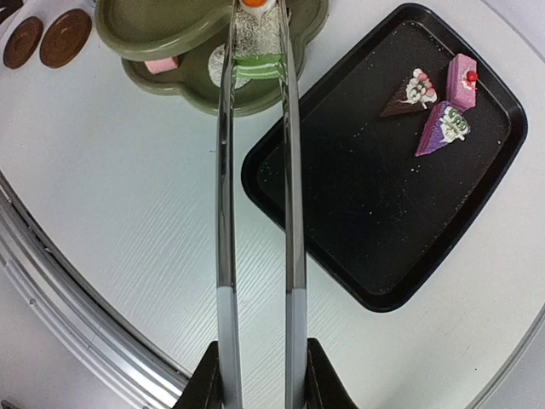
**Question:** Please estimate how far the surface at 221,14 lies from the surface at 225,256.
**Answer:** Looks like 19.5cm.

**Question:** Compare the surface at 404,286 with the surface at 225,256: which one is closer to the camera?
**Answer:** The surface at 225,256 sits closer.

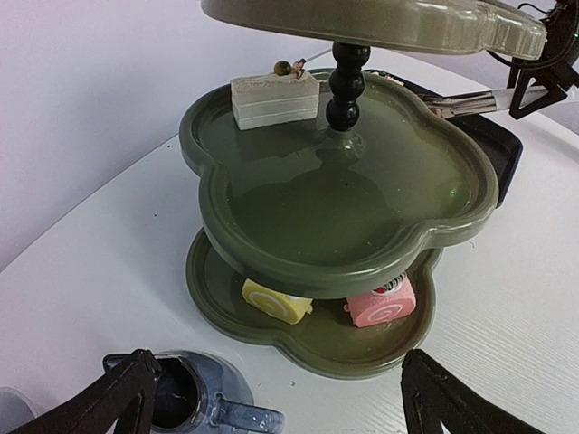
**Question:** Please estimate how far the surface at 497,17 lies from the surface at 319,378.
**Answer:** Looks like 26.8cm.

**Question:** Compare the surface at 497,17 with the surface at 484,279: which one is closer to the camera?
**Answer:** The surface at 497,17 sits closer.

